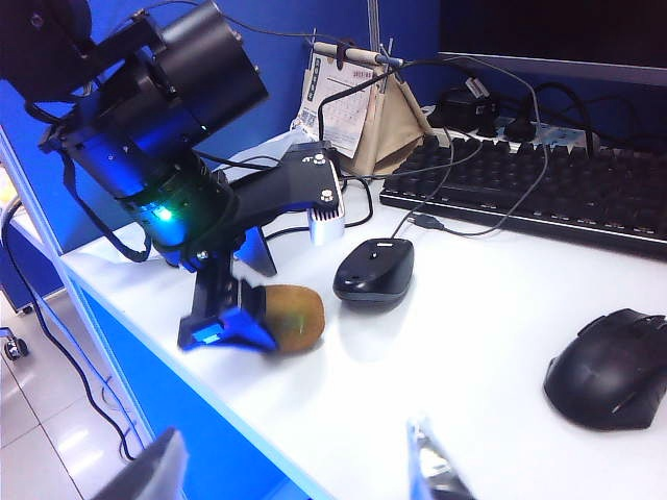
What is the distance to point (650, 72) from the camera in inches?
17.27

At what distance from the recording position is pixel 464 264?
1.510ft

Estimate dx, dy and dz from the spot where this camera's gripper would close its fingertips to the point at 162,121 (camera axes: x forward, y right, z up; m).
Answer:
(0.160, -0.086, 0.105)

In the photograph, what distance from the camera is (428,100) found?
0.750 m

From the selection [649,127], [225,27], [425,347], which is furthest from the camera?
[649,127]

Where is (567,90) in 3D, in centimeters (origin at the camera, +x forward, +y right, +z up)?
(56.5, 27.0, 18.8)

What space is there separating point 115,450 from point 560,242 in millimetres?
1175

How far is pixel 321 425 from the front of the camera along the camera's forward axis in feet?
1.073

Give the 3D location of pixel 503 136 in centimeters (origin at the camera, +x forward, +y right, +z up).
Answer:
(63.0, 21.8, 14.8)

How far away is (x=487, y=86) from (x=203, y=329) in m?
0.511

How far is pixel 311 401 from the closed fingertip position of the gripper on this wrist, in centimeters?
26.0

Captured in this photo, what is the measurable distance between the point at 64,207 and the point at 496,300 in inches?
19.01

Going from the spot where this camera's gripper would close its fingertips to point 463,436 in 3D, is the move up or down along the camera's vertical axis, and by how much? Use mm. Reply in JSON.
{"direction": "down", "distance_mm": 85}

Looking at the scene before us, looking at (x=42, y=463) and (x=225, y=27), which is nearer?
(x=225, y=27)

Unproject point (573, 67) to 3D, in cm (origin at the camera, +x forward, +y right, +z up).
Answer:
(48.5, 23.8, 18.5)

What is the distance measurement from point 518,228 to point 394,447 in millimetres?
280

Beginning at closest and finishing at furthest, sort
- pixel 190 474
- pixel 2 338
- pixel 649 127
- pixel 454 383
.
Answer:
pixel 454 383, pixel 649 127, pixel 190 474, pixel 2 338

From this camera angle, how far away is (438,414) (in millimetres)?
325

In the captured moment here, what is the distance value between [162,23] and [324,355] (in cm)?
43.1

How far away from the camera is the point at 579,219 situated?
45.3 cm

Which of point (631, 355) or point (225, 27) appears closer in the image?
point (225, 27)

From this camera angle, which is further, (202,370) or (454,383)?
(202,370)

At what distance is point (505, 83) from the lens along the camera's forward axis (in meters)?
0.617

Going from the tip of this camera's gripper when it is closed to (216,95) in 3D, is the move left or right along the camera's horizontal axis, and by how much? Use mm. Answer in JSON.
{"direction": "left", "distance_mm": 58}

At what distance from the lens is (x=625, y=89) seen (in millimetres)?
572

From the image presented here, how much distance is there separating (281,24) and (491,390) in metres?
0.568

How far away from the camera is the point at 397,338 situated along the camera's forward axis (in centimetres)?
38.7
